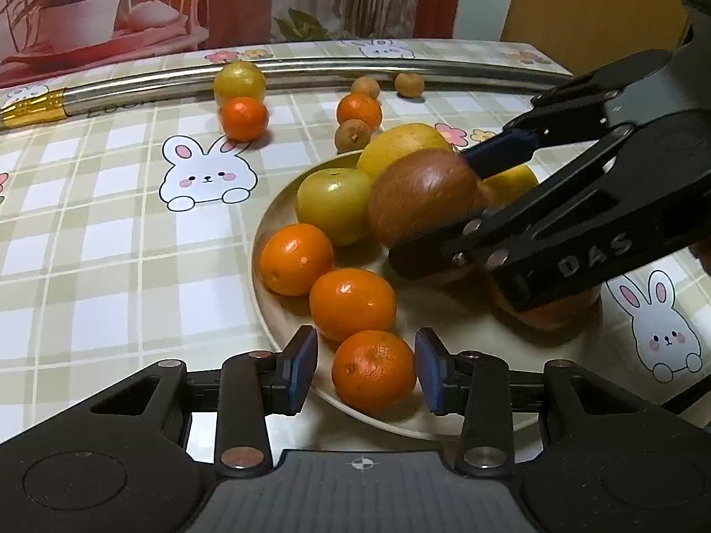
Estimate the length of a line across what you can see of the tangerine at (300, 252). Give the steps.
Actual size ≈ 3.8 cm
Edges: (267, 287), (322, 231)
Size in pixels = √((322 - 267)² + (287 - 231)²) = 78 px
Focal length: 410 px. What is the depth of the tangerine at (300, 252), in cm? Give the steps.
Depth = focal length · actual size / size in pixels = 410 · 3.8 / 78 = 20.0 cm
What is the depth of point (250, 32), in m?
0.663
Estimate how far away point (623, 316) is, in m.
0.233
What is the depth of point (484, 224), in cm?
12.7
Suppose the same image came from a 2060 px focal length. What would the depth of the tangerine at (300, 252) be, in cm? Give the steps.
Depth = focal length · actual size / size in pixels = 2060 · 3.8 / 78 = 100.4 cm
